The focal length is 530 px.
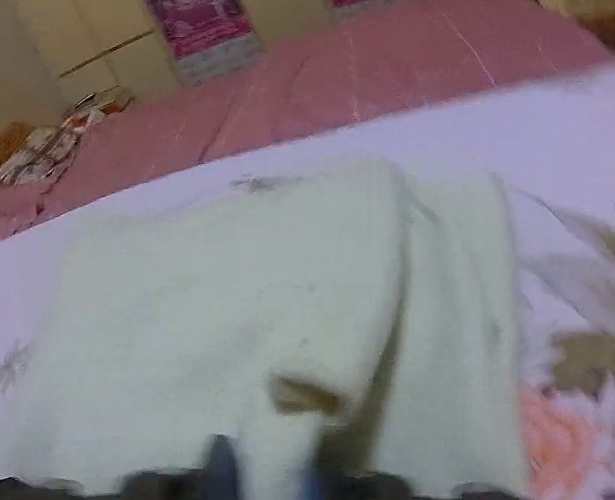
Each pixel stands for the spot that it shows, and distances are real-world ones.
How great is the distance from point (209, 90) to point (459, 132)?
161.4cm

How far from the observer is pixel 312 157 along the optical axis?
34.2 cm

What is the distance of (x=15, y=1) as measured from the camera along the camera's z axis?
214.0 cm

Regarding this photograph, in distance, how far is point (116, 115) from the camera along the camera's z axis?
2045mm

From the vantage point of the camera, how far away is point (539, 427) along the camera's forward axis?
15.5cm

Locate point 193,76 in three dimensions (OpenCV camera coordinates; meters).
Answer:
(-0.538, -0.861, 2.443)

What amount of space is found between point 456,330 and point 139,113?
1.981m

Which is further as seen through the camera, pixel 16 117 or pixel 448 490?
pixel 16 117

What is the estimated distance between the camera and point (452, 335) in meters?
0.164

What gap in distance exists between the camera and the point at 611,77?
0.323m

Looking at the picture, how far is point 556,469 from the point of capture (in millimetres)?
143

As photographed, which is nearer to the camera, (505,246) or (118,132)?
(505,246)

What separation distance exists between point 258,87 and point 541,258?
1.342m

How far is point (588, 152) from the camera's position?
0.868ft

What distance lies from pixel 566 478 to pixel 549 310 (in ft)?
0.238

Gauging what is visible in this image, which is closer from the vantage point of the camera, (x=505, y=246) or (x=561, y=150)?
(x=505, y=246)

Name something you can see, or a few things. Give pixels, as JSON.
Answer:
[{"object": "garment", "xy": [223, 305]}]

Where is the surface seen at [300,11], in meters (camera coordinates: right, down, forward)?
(-0.019, -1.115, 2.278)
